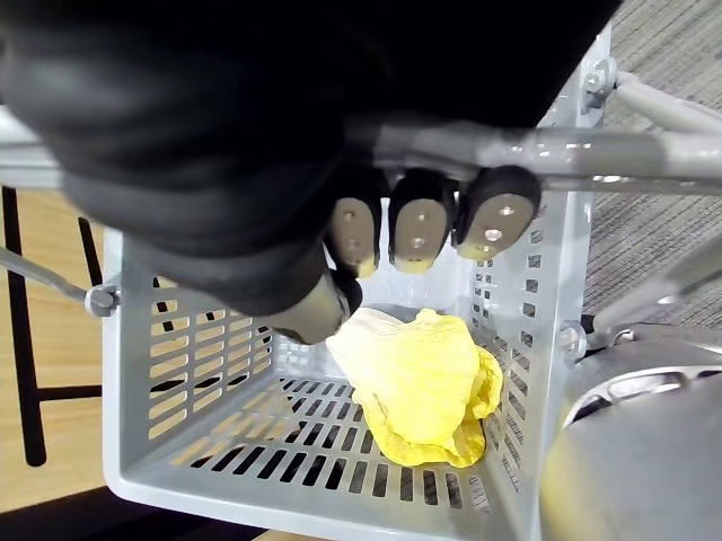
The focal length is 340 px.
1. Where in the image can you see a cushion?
Not in view
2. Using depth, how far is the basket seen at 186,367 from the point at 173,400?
Roughly 2.6 cm
